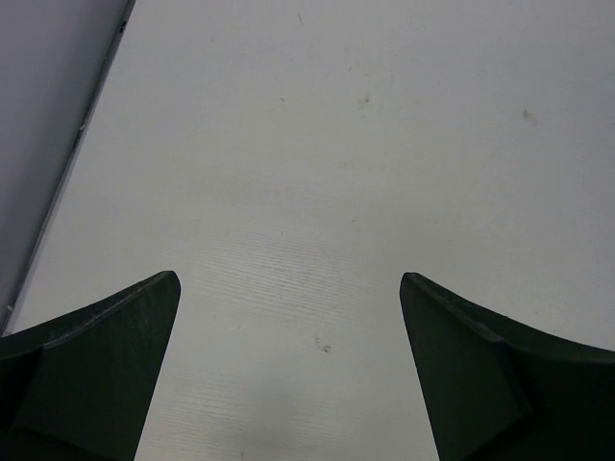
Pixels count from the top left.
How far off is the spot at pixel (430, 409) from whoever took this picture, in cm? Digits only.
11.7
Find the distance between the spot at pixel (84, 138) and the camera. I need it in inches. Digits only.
15.1
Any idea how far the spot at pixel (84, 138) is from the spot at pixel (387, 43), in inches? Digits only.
13.7
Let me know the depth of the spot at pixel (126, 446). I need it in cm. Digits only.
10.6
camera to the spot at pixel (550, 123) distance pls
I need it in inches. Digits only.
16.5
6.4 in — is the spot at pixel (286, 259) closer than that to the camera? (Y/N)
N
